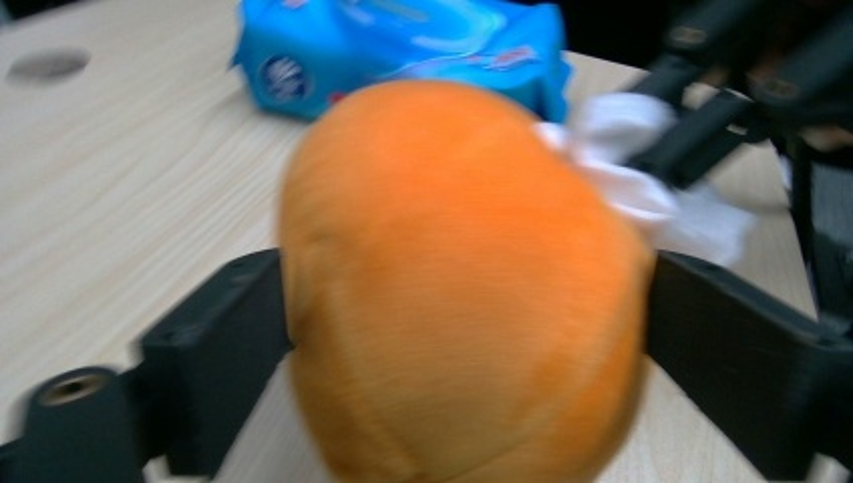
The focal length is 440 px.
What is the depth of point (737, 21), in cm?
11.9
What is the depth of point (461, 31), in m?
0.276
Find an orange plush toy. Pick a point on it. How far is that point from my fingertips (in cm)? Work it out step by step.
Where the fingertips would meet: pixel (463, 270), depth ≈ 11.4 cm
Orange plush toy: pixel (469, 266), depth ≈ 7.8 cm
Forward = object depth − fingertip depth = 7.8 − 11.4 = -3.6 cm
Right of the fingertips ≈ -0.2 cm
Down from the fingertips ≈ -0.3 cm
Straight-line distance = √(forward² + right² + down²) = √((-3.6)² + (-0.2)² + (-0.3)²) = 3.6 cm
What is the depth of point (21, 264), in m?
0.202
